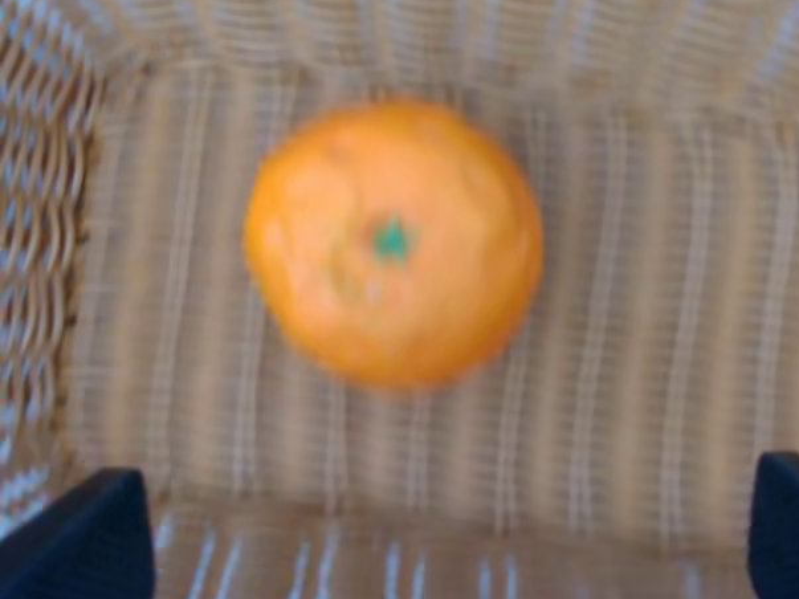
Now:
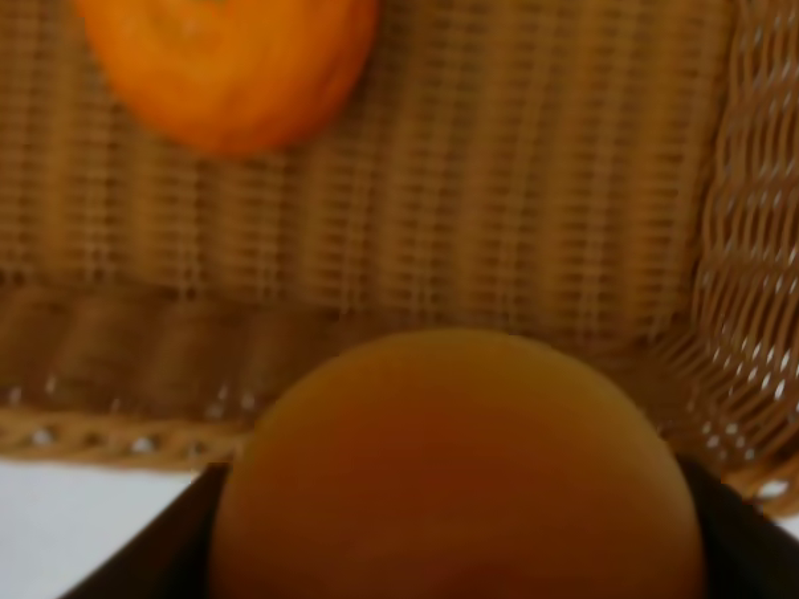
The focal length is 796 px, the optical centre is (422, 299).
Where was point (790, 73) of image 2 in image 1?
out of view
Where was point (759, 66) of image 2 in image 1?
out of view
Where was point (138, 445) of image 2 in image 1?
out of view
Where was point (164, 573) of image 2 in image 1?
on the gripper
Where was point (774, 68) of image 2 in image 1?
out of view
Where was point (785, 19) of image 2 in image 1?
out of view
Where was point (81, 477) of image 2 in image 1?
out of view
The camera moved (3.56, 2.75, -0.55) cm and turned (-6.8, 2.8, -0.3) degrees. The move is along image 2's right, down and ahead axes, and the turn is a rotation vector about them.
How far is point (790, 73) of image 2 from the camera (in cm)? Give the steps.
Match in image 1: out of view, so can't triangulate
Estimated depth: about 23.8 cm
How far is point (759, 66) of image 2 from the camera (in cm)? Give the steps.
Match in image 1: out of view, so can't triangulate
Estimated depth: about 24.9 cm
